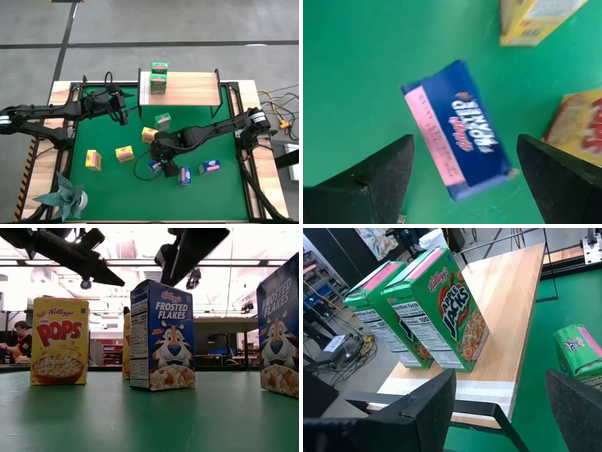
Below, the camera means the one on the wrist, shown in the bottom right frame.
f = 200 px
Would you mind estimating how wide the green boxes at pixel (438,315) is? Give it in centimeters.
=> 7.9 cm
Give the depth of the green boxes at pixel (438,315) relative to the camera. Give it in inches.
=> 7.6 in
